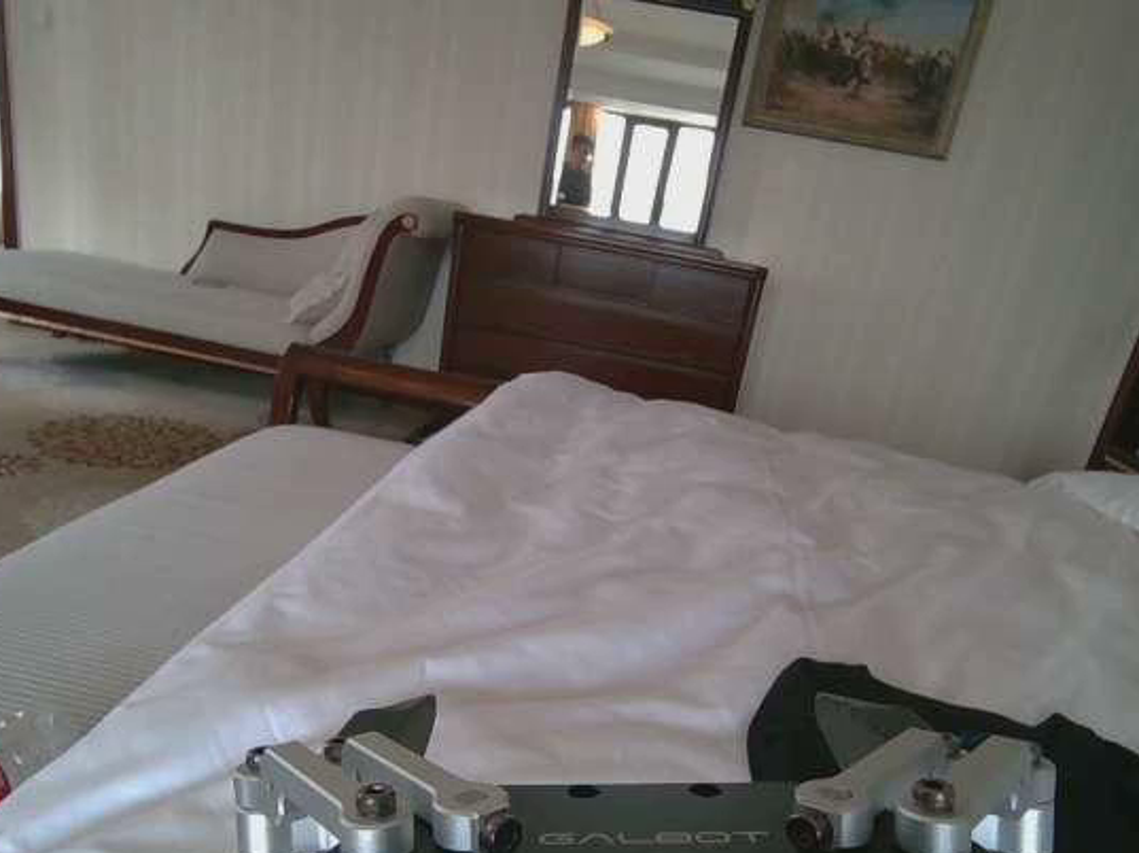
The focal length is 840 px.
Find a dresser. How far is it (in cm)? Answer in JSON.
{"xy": [637, 317], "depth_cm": 311.4}
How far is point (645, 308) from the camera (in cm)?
310.3
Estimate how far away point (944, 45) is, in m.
3.128
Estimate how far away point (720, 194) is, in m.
3.396
